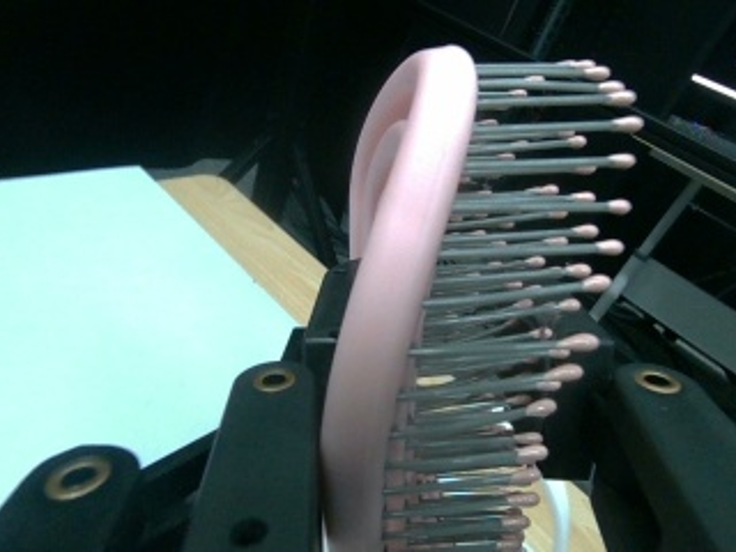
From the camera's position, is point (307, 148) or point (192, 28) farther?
point (307, 148)

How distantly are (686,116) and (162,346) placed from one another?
143.2cm

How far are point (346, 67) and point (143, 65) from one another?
0.532 m

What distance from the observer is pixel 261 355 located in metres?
0.376

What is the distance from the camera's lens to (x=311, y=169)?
1.598m

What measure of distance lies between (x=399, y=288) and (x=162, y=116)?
134.3 centimetres

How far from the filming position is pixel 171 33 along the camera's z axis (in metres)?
1.123

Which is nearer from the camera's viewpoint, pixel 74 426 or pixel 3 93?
pixel 74 426

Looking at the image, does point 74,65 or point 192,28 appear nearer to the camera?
point 74,65

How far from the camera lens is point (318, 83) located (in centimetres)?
140.5

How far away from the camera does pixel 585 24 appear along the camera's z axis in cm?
162.0

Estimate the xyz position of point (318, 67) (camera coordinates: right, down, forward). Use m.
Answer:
(-0.133, -0.570, 1.371)

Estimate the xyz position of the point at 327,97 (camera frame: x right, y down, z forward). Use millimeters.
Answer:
(-116, -525, 1475)

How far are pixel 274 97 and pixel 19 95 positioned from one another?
595 mm

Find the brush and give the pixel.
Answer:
(440,286)

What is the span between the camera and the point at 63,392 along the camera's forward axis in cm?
30.4

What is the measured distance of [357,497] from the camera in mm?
64

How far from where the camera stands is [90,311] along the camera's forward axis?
1.172 feet
